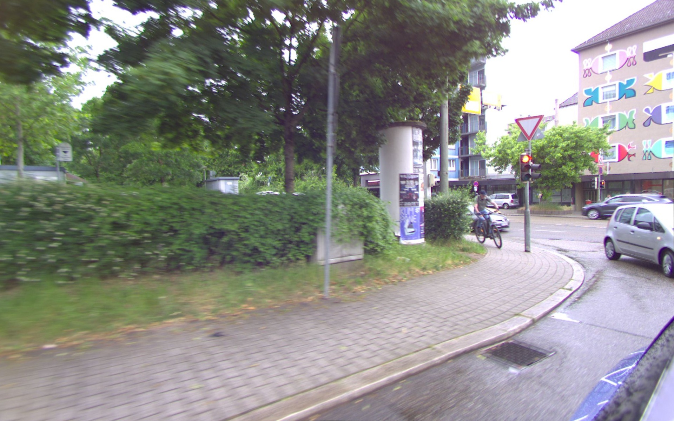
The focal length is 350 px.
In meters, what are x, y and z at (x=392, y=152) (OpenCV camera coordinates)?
(1.59, -1.38, 9.21)

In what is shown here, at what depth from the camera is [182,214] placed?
5.54 metres

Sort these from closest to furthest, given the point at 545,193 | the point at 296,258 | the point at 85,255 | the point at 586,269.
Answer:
1. the point at 85,255
2. the point at 296,258
3. the point at 586,269
4. the point at 545,193

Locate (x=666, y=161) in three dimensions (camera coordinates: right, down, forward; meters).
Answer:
(28.48, -3.71, 29.68)

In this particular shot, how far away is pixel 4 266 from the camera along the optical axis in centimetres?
441

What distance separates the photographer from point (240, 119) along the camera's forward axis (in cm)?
540

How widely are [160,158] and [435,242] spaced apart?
943 inches

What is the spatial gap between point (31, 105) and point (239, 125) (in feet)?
54.3

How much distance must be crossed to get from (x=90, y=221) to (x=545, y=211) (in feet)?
110

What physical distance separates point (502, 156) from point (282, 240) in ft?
103

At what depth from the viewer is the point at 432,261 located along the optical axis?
7.62m

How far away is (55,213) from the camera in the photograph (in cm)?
456

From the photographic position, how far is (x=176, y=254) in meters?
5.52

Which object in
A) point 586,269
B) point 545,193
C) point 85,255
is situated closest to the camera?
point 85,255

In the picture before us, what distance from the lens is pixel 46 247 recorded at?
15.7 ft

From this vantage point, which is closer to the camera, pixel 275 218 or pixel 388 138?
pixel 275 218

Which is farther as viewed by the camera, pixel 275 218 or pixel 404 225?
pixel 404 225

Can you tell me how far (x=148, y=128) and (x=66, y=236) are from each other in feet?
9.71

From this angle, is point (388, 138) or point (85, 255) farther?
point (388, 138)

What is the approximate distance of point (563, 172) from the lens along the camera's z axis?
29603 millimetres

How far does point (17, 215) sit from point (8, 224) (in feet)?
0.45

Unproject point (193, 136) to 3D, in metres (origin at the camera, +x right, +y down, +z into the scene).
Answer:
(-3.34, -1.62, 8.37)

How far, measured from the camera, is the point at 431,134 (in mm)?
12677
